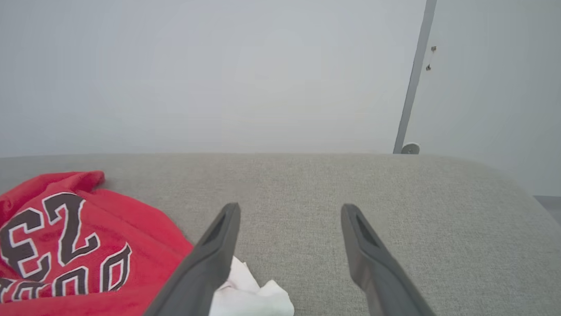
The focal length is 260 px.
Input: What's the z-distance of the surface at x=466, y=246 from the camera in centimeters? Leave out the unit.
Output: 25.9
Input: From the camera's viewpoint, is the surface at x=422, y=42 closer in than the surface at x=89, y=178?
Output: no
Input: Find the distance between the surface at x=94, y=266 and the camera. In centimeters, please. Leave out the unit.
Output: 22.2
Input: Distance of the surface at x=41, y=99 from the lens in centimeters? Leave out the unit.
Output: 57.6
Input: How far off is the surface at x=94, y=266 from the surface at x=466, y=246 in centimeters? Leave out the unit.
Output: 36.0
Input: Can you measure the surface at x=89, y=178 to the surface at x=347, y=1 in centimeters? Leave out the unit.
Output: 46.7
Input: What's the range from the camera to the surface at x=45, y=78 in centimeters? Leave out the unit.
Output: 54.6
